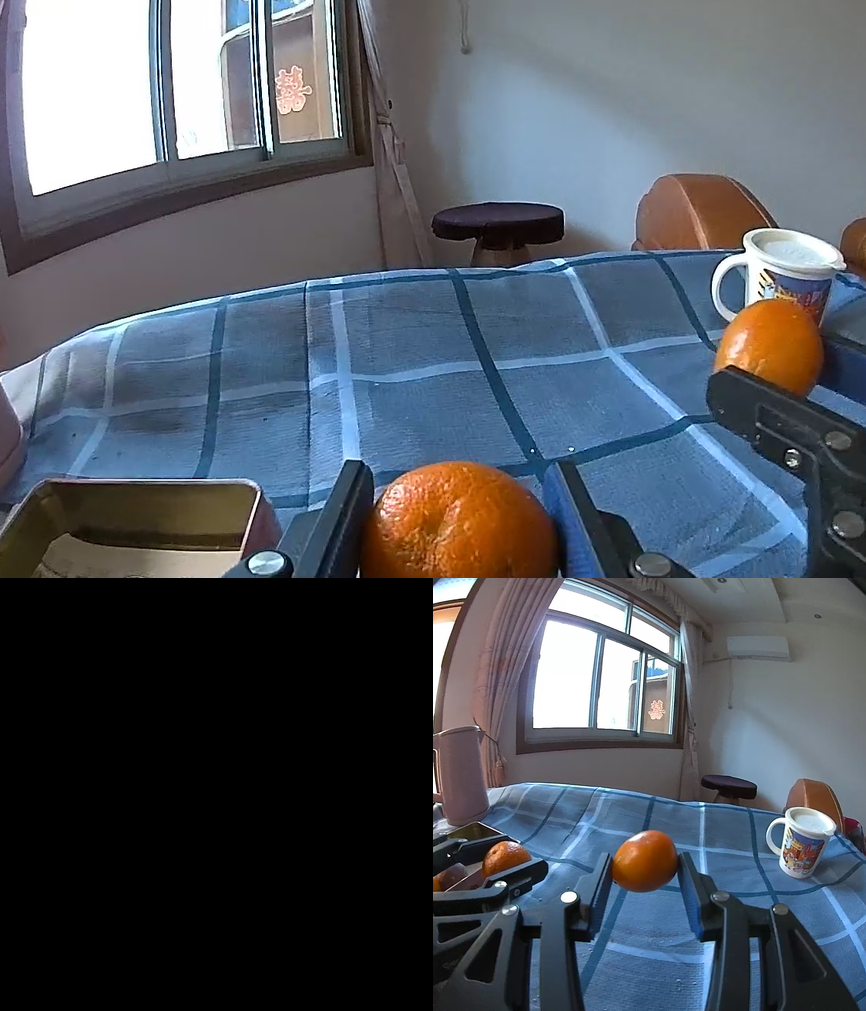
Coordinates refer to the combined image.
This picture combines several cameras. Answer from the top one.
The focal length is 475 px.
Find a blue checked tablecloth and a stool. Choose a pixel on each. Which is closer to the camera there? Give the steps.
Blue checked tablecloth: at (419, 374), depth ≈ 34.3 cm
Stool: at (497, 224), depth ≈ 201.9 cm
Depths: 34.3 < 201.9
Closer to the camera: blue checked tablecloth
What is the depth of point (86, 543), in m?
0.19
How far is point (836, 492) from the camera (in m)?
0.07
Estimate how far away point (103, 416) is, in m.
0.30
